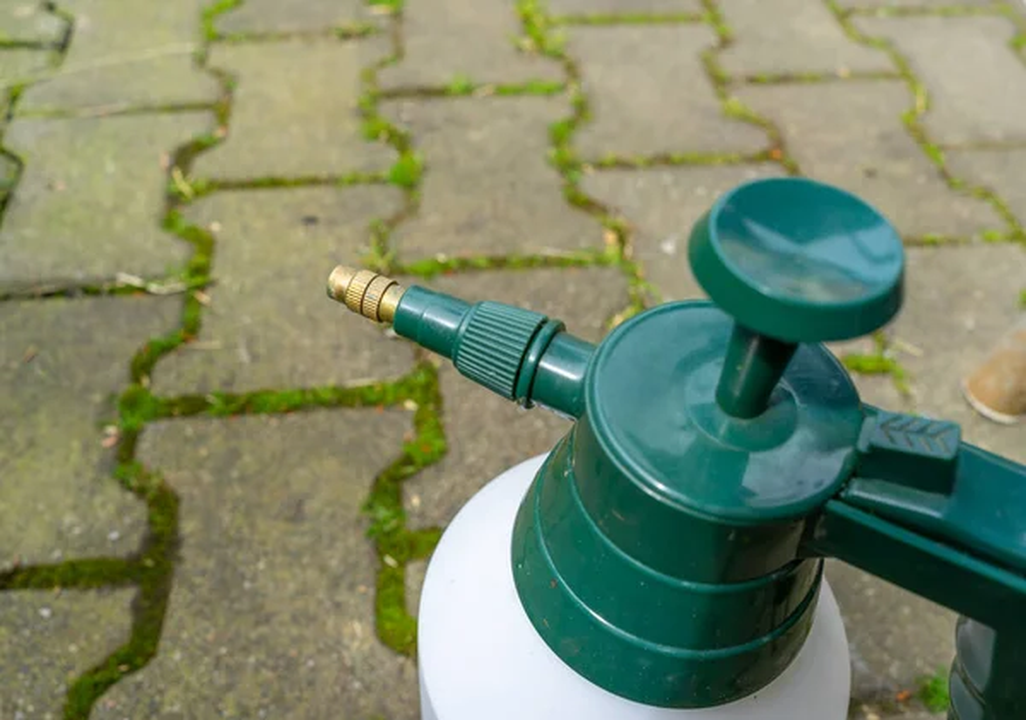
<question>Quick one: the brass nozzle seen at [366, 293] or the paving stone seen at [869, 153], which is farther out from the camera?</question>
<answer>It's the paving stone.</answer>
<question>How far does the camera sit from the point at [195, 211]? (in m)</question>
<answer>0.788 m.</answer>
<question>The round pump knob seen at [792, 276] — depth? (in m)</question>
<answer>It's about 0.347 m away.</answer>
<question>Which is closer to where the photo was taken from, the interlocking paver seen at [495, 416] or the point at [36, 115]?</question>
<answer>That would be the interlocking paver seen at [495, 416].</answer>
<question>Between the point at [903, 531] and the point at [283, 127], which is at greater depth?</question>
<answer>The point at [283, 127] is further away.</answer>
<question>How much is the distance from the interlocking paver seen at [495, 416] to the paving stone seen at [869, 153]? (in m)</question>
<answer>~0.304 m</answer>
